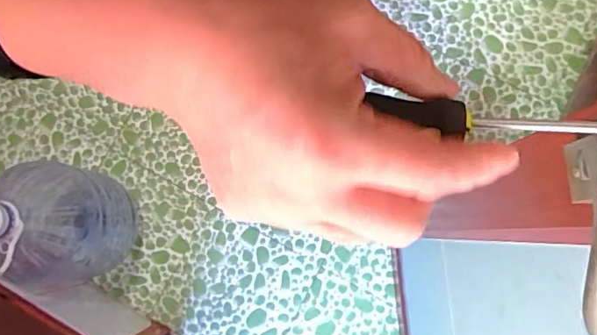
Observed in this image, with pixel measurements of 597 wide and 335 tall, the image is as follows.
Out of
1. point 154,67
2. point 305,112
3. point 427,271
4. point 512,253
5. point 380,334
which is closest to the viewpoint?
point 305,112

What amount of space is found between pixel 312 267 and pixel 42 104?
75.1 centimetres

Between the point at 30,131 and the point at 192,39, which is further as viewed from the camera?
the point at 30,131

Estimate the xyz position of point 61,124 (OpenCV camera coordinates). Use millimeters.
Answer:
(-580, -106, 1243)

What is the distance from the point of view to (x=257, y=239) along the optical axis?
123.1 centimetres

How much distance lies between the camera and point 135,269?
120.5 centimetres

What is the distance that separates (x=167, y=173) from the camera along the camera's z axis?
4.039 ft

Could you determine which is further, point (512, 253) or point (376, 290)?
point (376, 290)

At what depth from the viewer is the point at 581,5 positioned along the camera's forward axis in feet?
4.106

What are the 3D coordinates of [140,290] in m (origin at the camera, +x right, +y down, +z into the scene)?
(-0.364, 0.280, 1.196)

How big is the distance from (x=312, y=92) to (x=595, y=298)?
0.584 feet

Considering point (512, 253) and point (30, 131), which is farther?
point (30, 131)

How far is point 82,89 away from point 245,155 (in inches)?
47.21

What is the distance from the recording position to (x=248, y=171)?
0.209m

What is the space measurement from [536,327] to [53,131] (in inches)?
44.37

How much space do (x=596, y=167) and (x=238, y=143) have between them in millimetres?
177

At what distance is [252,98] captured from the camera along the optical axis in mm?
191

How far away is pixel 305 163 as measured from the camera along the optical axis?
0.615 feet

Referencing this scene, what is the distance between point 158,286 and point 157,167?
0.273 metres

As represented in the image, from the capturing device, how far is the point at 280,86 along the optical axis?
188mm

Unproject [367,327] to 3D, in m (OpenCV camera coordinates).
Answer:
(0.149, 0.351, 1.186)

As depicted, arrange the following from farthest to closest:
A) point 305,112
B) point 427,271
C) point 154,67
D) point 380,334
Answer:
point 380,334 → point 427,271 → point 154,67 → point 305,112

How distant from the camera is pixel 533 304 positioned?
48.0 centimetres
